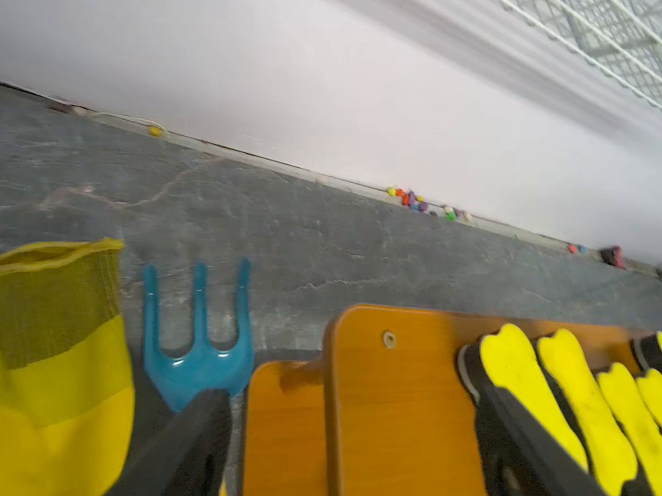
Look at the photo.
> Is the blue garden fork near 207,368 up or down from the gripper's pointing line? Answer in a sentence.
To aim directly at the blue garden fork near 207,368, the end effector must shift, in its own frame, down.
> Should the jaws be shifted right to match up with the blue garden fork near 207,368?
No.
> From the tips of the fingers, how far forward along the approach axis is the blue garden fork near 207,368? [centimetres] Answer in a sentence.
The forward offset of the blue garden fork near 207,368 from the gripper's fingertips along the gripper's axis is 11.7 centimetres.
